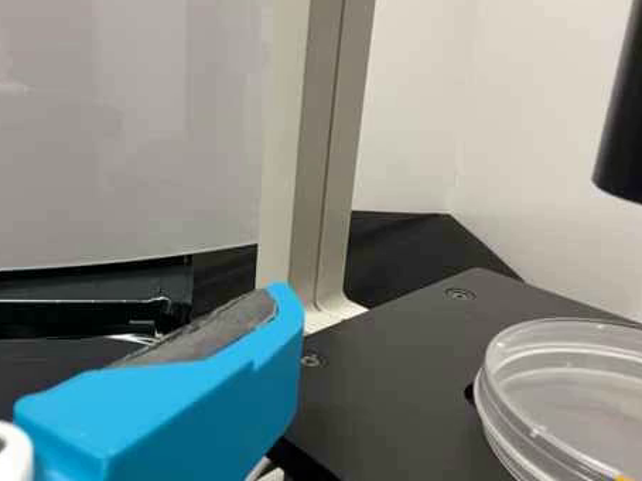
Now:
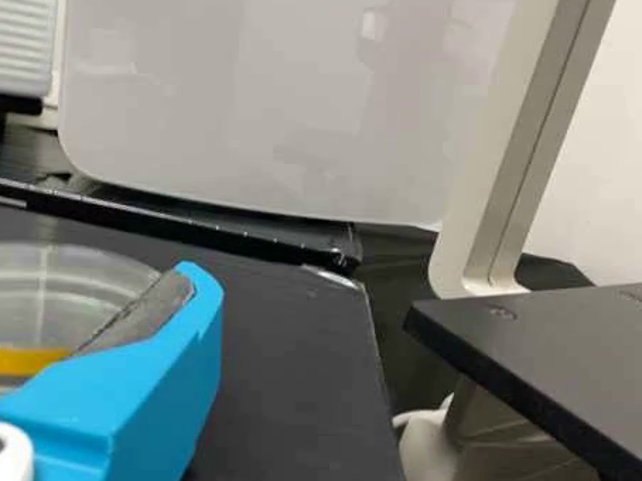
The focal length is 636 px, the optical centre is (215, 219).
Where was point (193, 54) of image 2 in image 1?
out of view
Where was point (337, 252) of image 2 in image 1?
[163, 300]
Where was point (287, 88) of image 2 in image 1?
[75, 131]
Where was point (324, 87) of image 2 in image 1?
[116, 122]
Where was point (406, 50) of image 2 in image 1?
[195, 67]
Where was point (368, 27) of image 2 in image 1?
[147, 51]
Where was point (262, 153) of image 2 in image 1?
[66, 206]
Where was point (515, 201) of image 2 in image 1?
[323, 219]
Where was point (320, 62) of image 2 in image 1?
[104, 98]
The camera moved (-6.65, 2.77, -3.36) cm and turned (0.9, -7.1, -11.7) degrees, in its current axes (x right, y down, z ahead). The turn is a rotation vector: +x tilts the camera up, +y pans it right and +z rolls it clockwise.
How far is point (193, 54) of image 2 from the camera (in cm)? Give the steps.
In image 1: out of view, so can't triangulate
Depth by eye ≈ 37.6 cm
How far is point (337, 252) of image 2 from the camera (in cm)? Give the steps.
In image 1: (163, 300)
Lens distortion: small
With the camera's turn undone = (163, 300) rotated by (-0.9, 7.1, 11.7) degrees = (225, 306)
Parallax in x = 225 − 337 = -112 px
Pixels from centre = 225 − 215 = 10 px
Depth = (focal length × move right − pixels from centre × move ahead) / parallax = (636 × (-6.65) − 10 × (-3.36)) / (-112) = (-4229.4 − (-33.6)) / (-112) = -4195.8 / (-112) = 37.5 cm
